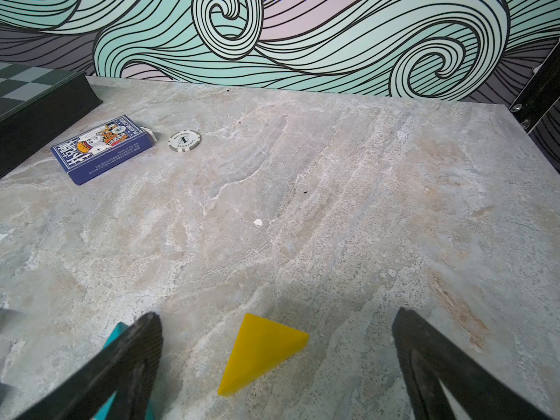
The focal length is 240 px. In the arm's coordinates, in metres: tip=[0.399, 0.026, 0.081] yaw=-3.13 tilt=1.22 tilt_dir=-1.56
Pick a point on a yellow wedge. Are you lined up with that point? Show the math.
Yellow wedge: at (260, 352)
Spot straight below the gripper: (275, 379)
Offset right in the image ≈ -0.009 m
Offset up in the image ≈ 0.011 m
Image right, in the arm's axes = (cos(yaw), sin(yaw)) = (cos(-3.13), sin(-3.13)) = (-1.000, -0.012)
Image up, in the arm's axes = (-sin(yaw), cos(yaw)) = (0.012, -1.000)
Move = offset right · image right + offset up · image up = -0.009 · (-1.000, -0.012) + 0.011 · (0.012, -1.000) = (0.009, -0.011) m
Target = tip + move = (0.399, 0.026) + (0.009, -0.011) = (0.408, 0.015) m
Length of the move = √(0.009² + (-0.011)²) = 0.014 m
Lined up (within 0.02 m)? 0.014 < 0.02, so yes
